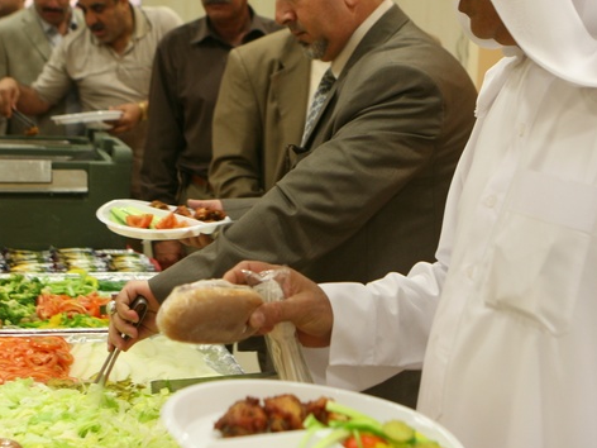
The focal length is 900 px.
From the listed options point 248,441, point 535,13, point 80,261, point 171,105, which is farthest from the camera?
point 171,105

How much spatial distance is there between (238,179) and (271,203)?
4.53ft

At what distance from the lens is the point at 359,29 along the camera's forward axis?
2528 millimetres

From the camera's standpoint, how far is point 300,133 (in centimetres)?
336

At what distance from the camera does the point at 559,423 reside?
118 centimetres

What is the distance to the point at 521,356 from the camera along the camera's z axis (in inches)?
48.4

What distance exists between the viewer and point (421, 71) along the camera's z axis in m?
2.22

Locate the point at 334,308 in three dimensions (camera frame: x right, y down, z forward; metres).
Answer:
(0.06, 0.15, 1.59)

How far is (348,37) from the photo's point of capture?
2551mm

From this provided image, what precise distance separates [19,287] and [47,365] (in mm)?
637

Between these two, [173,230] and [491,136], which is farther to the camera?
[173,230]

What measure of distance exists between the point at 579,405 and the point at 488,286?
0.21 metres

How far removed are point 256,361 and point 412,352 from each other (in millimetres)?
905

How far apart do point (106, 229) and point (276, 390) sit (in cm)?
230

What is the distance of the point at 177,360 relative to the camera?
2216 millimetres

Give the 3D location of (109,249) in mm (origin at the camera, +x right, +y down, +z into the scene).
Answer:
(-715, 97, 3368)

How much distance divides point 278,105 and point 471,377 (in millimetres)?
2207

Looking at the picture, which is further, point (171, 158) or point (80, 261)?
point (171, 158)

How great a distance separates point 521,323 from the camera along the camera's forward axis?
1239 millimetres

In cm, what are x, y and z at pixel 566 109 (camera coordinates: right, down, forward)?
(38, -16, 127)

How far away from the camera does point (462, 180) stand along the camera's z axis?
5.40ft

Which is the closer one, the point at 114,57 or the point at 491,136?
the point at 491,136

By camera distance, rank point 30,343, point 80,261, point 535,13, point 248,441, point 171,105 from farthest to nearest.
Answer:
point 171,105 → point 80,261 → point 30,343 → point 535,13 → point 248,441
